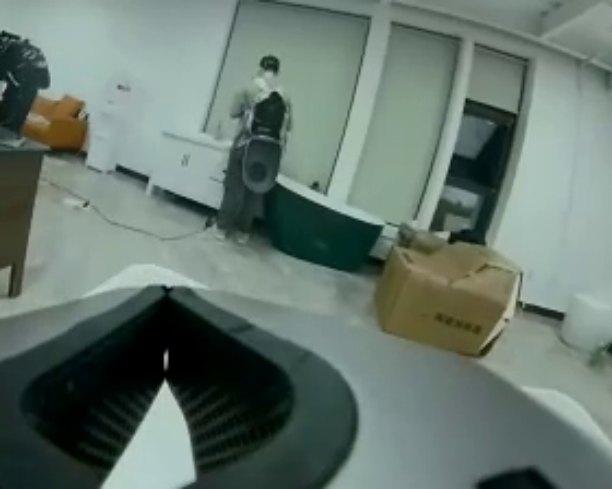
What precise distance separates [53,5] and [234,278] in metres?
4.587

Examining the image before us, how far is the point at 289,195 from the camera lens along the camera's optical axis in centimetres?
298.2

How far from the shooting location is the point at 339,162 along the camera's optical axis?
11.491 feet

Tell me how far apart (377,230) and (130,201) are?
2.312 metres

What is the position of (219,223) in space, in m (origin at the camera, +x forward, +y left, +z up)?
(2.918, 0.745, 0.165)

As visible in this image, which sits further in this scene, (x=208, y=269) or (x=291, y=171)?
(x=291, y=171)

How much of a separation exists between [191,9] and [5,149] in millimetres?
3293

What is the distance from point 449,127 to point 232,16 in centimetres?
261.3

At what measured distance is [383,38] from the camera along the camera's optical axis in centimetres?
311.8

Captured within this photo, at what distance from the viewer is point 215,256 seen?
8.372 feet

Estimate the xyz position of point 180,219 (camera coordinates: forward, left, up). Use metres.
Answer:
(2.966, 1.142, 0.197)

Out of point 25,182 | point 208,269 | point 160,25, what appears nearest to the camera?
point 25,182

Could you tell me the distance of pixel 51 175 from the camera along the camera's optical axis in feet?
8.341

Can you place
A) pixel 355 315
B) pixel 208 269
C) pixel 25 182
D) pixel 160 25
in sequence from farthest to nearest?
pixel 160 25 > pixel 355 315 > pixel 208 269 > pixel 25 182

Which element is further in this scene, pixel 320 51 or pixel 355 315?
pixel 320 51

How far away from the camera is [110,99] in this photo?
3094mm

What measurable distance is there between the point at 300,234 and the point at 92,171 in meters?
2.450

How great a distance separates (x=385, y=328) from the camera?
8.147 feet

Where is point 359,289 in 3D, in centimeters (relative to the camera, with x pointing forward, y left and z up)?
(302.0, -44.7, -37.4)

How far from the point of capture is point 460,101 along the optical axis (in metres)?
3.294

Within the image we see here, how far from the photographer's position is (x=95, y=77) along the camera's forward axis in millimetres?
3229

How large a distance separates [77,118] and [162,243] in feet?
8.365

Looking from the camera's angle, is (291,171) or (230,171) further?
(291,171)
